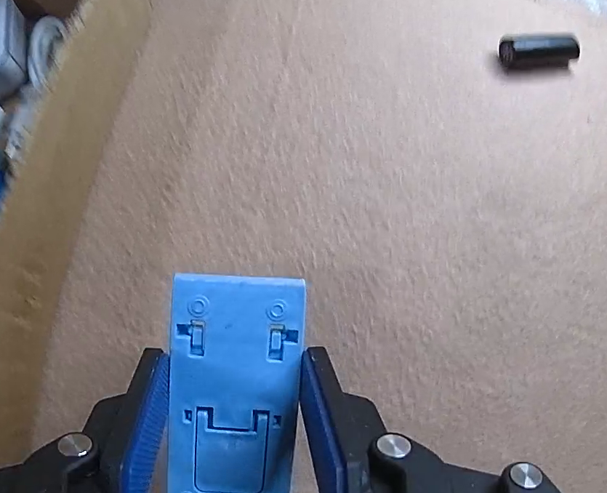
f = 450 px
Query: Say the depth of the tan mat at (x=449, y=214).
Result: The tan mat at (x=449, y=214) sits about 0.185 metres away.
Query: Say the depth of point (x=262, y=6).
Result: Point (x=262, y=6) sits about 0.217 metres away.
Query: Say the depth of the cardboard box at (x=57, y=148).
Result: The cardboard box at (x=57, y=148) sits about 0.137 metres away.
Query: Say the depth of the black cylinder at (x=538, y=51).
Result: The black cylinder at (x=538, y=51) sits about 0.202 metres away.
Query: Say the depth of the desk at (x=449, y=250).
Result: The desk at (x=449, y=250) sits about 0.180 metres away.
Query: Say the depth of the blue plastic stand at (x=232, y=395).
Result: The blue plastic stand at (x=232, y=395) sits about 0.109 metres away.
